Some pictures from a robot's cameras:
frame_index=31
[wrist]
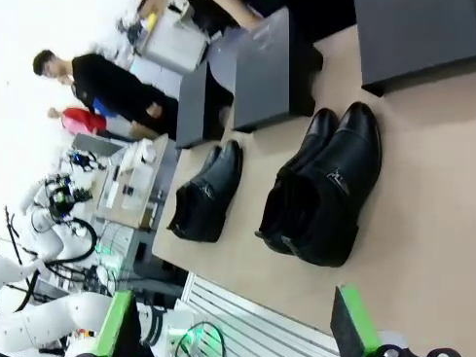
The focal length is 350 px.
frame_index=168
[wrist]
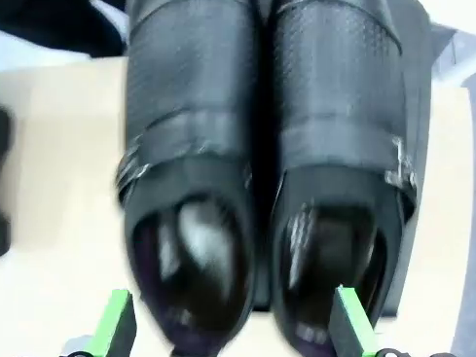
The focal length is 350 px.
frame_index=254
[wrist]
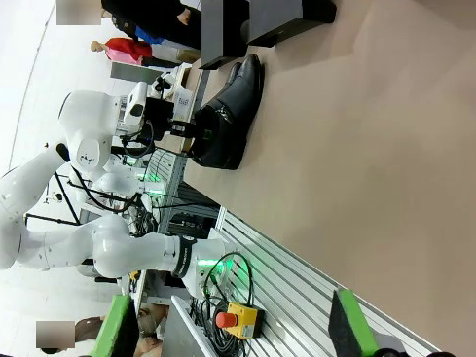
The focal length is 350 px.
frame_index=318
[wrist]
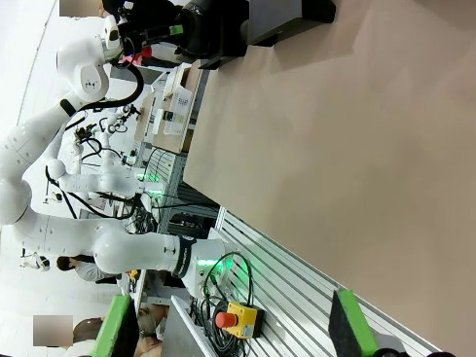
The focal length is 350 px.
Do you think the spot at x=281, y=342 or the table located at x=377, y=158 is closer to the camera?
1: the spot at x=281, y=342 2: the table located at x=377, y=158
2
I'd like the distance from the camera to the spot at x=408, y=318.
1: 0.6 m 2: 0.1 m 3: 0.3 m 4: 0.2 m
3
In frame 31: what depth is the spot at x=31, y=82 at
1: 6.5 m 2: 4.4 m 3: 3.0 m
2
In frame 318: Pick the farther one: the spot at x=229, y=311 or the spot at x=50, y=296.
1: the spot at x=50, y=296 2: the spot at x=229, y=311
1
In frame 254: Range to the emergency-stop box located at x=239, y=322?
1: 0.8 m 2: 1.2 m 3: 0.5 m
1
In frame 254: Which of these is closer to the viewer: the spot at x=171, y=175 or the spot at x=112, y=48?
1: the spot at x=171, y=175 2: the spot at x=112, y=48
1
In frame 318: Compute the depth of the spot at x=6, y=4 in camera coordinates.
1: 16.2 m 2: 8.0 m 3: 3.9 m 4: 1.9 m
3
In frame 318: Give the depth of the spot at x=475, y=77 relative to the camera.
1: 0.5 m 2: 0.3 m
2
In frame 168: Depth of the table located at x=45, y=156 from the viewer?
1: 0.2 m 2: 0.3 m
2
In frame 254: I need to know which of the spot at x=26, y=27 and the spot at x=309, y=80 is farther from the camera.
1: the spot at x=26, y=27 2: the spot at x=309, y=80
1
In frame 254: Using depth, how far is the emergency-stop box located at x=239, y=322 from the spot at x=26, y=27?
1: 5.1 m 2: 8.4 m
1
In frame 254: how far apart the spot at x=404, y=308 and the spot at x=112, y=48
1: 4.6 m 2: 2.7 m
1
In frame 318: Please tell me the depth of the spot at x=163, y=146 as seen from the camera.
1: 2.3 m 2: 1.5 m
1
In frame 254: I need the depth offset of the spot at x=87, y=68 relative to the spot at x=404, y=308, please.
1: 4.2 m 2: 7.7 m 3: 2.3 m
1
